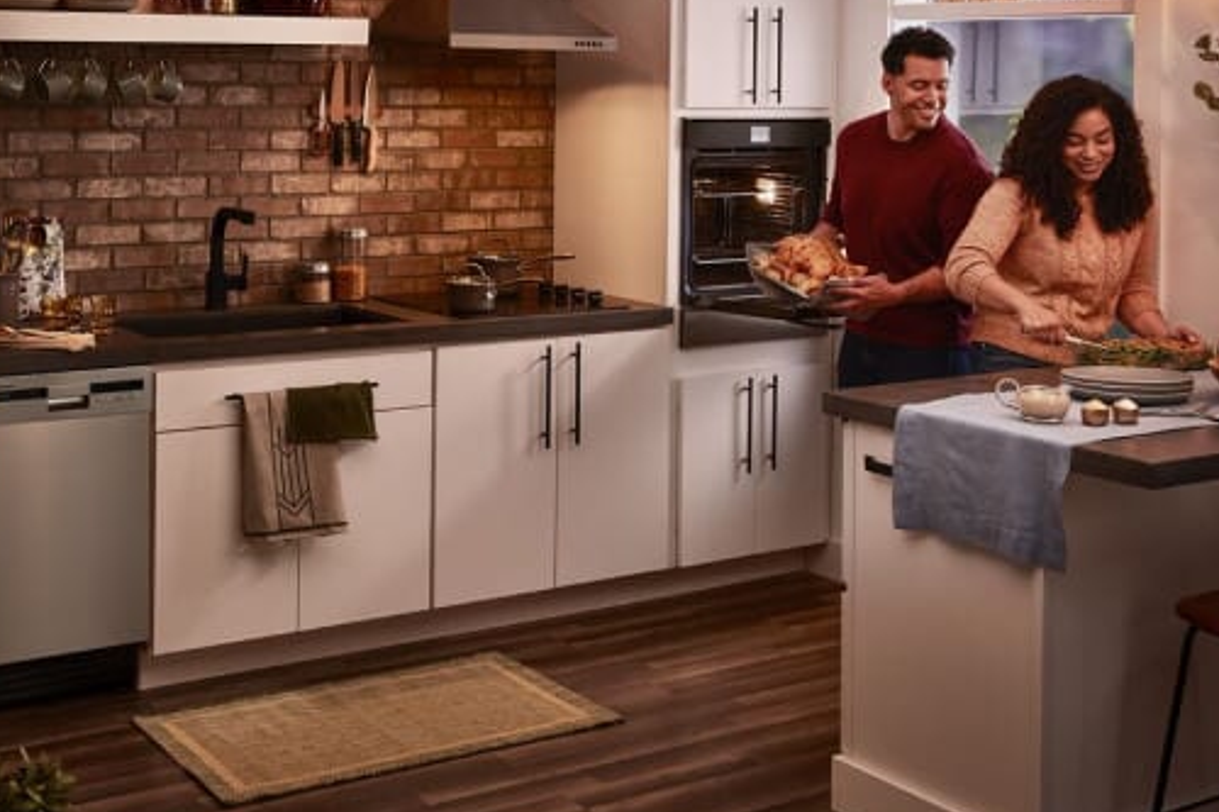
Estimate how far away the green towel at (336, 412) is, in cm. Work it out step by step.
Opposite edges: (286, 416), (374, 411)
Real span ≈ 24.5 cm
Span in pixels = √((374 − 286)² + (416 − 411)²) = 88 px
Focal length ≈ 1980 px
Distance from the camera = focal length × real span / span in pixels = 1980 × 24.5 / 88 = 551.2 cm
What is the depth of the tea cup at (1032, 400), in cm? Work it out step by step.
Opposite edges: (993, 394), (1071, 406)
Real span ≈ 16.7 cm
Span in pixels = √((1071 − 993)² + (406 − 394)²) = 79 px
Distance from the camera = focal length × real span / span in pixels = 1980 × 16.7 / 79 = 418.6 cm
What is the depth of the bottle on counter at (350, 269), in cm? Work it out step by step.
Opposite edges: (351, 226), (349, 302)
Real span ≈ 23.8 cm
Span in pixels = √((351 − 349)² + (302 − 226)²) = 76 px
Distance from the camera = focal length × real span / span in pixels = 1980 × 23.8 / 76 = 620.1 cm
